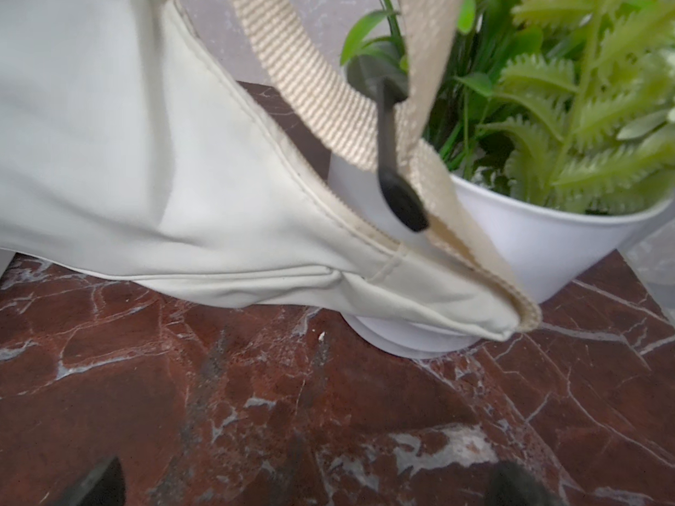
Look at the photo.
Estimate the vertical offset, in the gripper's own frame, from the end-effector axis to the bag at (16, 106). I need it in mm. Up: 78 millimetres.
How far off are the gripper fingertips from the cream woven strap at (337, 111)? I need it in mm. 84 millimetres.
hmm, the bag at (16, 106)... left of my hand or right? Left.
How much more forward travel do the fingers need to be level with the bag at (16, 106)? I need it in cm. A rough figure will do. 6 centimetres.
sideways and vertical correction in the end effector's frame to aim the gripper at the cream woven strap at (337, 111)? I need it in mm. Right: 7 millimetres / up: 80 millimetres.
